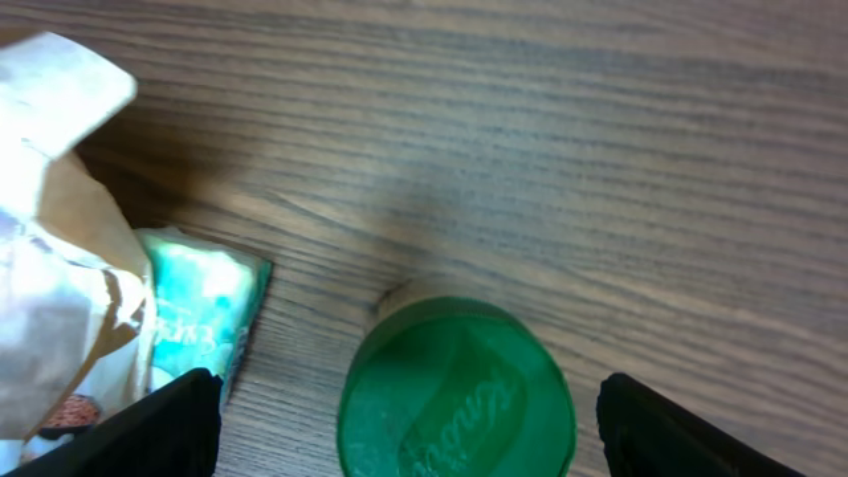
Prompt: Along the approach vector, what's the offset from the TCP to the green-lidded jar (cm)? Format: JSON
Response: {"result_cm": 0.9}

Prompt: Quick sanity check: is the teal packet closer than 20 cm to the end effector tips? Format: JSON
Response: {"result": true}

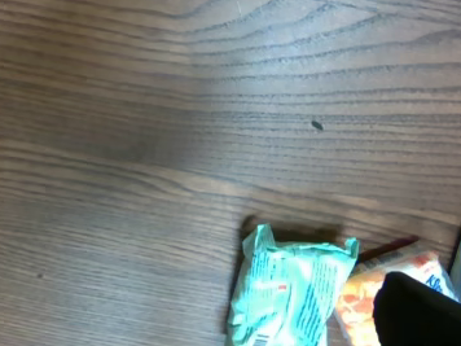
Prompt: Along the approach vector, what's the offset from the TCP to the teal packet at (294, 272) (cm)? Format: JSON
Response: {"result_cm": 13.4}

